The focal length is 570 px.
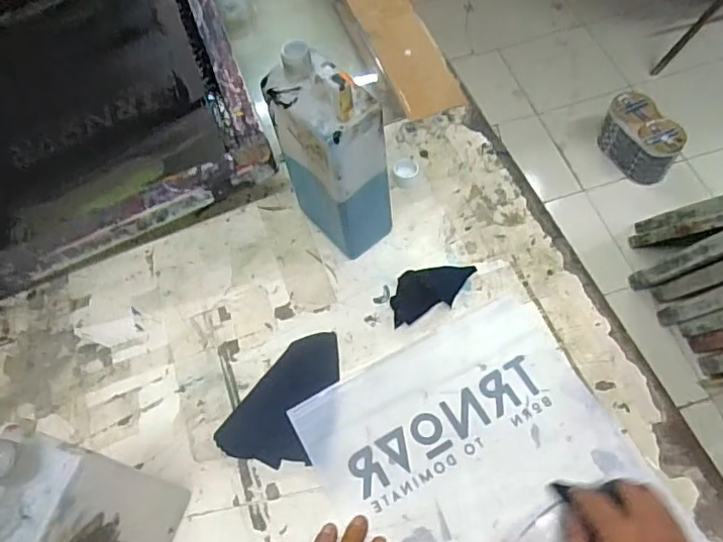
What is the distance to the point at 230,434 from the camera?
1.732 ft

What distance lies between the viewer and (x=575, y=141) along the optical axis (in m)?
1.571

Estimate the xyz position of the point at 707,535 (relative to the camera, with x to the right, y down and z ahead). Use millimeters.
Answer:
(274, 210, 453)

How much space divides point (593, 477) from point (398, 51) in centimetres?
54.4

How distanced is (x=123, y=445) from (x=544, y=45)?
1.682 m

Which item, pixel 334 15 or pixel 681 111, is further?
pixel 681 111

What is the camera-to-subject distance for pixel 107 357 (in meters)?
0.574

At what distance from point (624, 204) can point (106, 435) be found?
56.28 inches

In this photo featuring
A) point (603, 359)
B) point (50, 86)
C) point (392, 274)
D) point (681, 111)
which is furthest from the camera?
point (681, 111)

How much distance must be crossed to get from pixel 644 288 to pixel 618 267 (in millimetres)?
91

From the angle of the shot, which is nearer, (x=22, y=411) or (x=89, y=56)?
(x=22, y=411)

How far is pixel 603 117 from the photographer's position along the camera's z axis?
1.576 meters

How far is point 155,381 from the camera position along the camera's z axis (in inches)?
22.05

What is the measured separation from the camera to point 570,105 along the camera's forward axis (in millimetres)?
1627

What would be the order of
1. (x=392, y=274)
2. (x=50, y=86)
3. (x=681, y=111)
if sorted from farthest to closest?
(x=681, y=111) → (x=50, y=86) → (x=392, y=274)

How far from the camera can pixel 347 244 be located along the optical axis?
1.876 ft

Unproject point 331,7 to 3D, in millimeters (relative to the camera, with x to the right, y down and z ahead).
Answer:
(-41, -364, 790)

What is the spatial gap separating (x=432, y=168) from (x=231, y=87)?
239 millimetres

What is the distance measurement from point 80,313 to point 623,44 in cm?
169.1

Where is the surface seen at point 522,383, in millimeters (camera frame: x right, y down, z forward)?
(149, 104, 527)

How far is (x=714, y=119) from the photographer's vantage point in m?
1.539

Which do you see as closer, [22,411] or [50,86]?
[22,411]

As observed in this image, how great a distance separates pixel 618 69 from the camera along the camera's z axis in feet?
5.459
